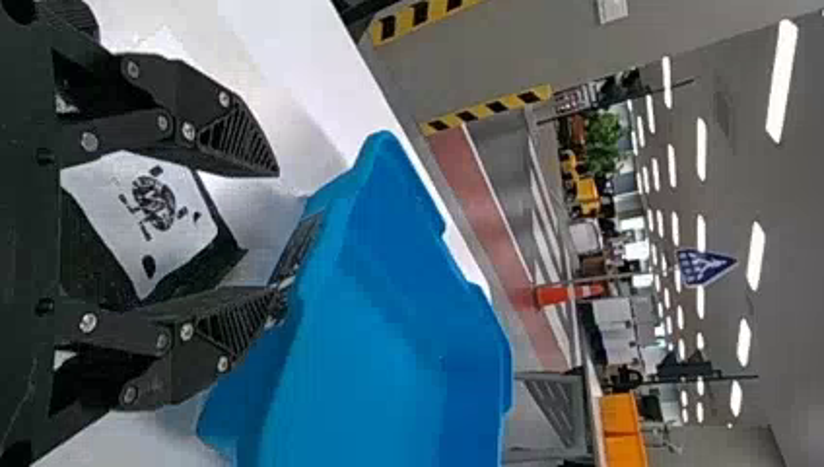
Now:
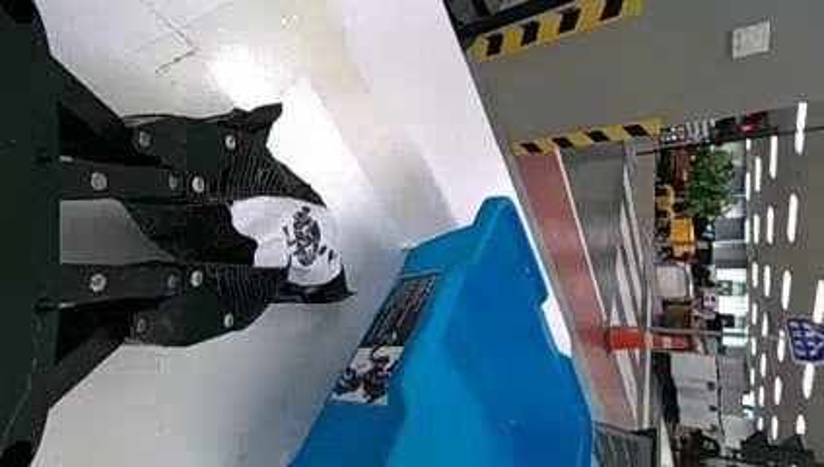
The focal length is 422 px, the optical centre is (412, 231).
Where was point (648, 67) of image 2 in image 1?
[532, 38]
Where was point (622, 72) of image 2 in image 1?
[511, 45]
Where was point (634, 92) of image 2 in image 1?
[523, 62]
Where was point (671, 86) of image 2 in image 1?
[554, 54]
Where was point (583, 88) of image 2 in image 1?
[478, 63]
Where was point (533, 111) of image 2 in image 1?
[435, 90]
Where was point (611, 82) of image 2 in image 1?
[502, 55]
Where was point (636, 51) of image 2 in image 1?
[519, 24]
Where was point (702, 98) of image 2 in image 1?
[582, 62]
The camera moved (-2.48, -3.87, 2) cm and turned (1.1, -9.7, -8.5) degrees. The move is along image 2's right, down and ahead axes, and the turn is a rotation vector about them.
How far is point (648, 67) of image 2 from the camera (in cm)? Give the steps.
Match in image 1: (532, 38)
Lens distortion: small
Without the rotation = (532, 38) rotated by (-1.1, 9.7, 8.5) degrees = (642, 61)
Disparity in x = 642 − 648 = -6 px, too small to triangulate
Estimated depth ≈ 198.3 cm
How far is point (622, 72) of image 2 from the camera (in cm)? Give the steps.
Match in image 1: (511, 45)
Lens distortion: small
Without the rotation = (511, 45) rotated by (-1.1, 9.7, 8.5) degrees = (617, 66)
Disparity in y = 66 − 72 = -6 px, too small to triangulate
Estimated depth ≈ 204.5 cm
